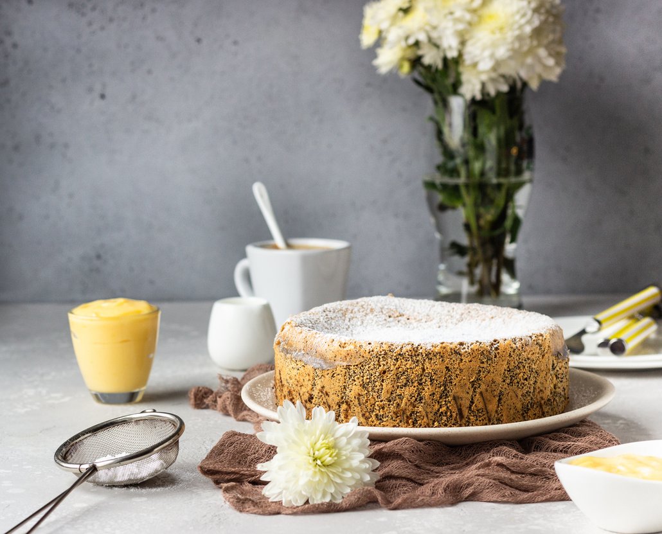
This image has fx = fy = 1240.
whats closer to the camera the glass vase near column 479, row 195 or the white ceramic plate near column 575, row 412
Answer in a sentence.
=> In this photo, of the glass vase near column 479, row 195 and the white ceramic plate near column 575, row 412, the one closer to the camera is the white ceramic plate.
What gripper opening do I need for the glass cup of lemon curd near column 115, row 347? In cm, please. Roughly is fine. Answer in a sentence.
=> The width across the glass cup of lemon curd near column 115, row 347 works out to 6 centimetres.
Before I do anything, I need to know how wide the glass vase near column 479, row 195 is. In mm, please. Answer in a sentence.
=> To fit around the glass vase near column 479, row 195, the fingers should spread 96 millimetres.
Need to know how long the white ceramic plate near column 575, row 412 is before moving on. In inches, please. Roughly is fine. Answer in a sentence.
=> The length of the white ceramic plate near column 575, row 412 is about 9 inches.
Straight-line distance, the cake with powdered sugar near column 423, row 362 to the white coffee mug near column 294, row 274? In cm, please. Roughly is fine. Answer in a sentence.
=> A straight line from the cake with powdered sugar near column 423, row 362 to the white coffee mug near column 294, row 274 would be 37 centimetres long.
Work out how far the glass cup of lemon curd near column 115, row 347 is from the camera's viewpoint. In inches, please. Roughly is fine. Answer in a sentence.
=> From where the picture was taken, the glass cup of lemon curd near column 115, row 347 is about 37 inches away.
